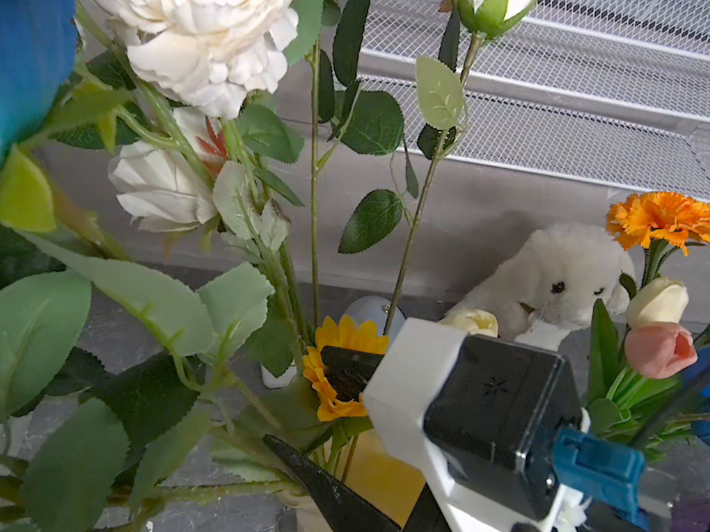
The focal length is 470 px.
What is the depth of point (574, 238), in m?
0.524
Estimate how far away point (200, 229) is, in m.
0.229
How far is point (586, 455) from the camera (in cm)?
13.2
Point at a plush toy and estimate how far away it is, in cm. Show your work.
Pixel: (553, 279)
Opposite edges: (508, 259), (574, 331)
Size in the image = √((574 - 508)² + (331 - 259)²) = 98 px
Real size ≈ 10.7 cm
Distance = focal length × real size / size in the image = 470 × 10.7 / 98 = 51.3 cm
